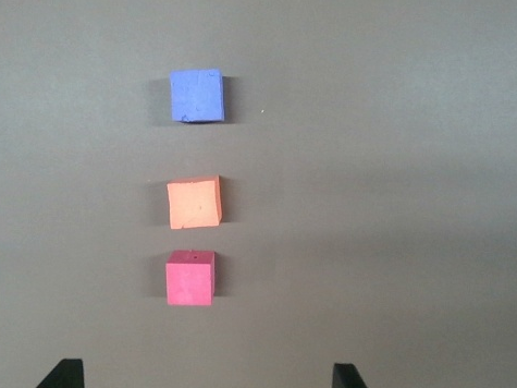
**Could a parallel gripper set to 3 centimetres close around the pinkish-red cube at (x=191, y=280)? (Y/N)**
N

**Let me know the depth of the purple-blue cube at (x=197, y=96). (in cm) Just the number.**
51.1

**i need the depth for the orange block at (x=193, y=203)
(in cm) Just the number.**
53.6

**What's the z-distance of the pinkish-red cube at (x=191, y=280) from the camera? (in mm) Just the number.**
563

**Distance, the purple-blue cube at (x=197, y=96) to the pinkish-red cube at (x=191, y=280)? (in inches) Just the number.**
9.3

